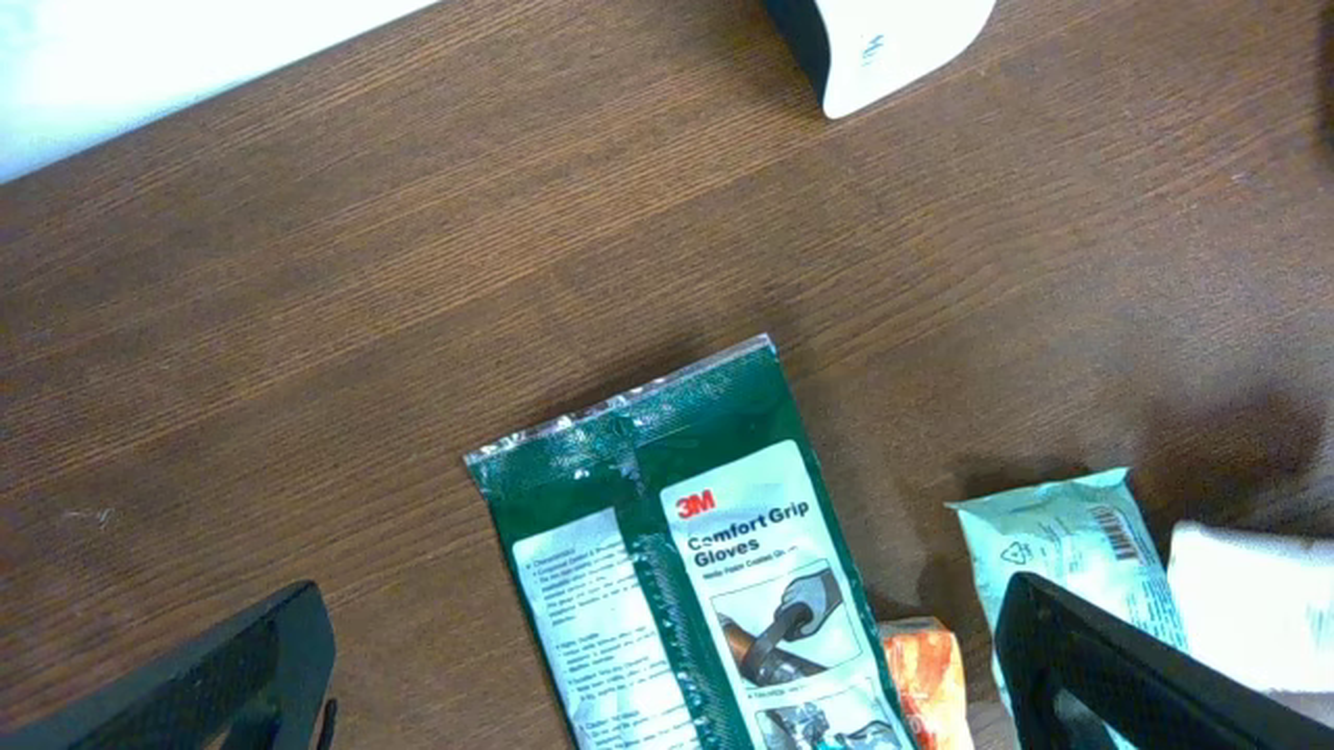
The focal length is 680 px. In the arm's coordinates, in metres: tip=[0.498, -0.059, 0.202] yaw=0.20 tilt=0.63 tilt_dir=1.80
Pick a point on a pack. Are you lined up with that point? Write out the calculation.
Pack: at (688, 580)
Going straight down, the gripper lands at: (673, 535)
Gap right in the picture ≈ 0.007 m
Gap up in the picture ≈ -0.018 m
Picture right, in the arm's axes = (cos(yaw), sin(yaw)) = (cos(0.20), sin(0.20)) = (0.980, 0.199)
Picture up, in the arm's axes = (-sin(yaw), cos(yaw)) = (-0.199, 0.980)
Move = gap right × picture right + gap up × picture up = 0.007 × (0.980, 0.199) + (-0.018) × (-0.199, 0.980) = (0.010, -0.016) m
Goal = tip + move = (0.498, -0.059) + (0.010, -0.016) = (0.508, -0.075) m
Distance to move = √(0.010² + (-0.016)²) = 0.019 m
Lined up (within 0.02 m)? 0.019 < 0.02, so yes
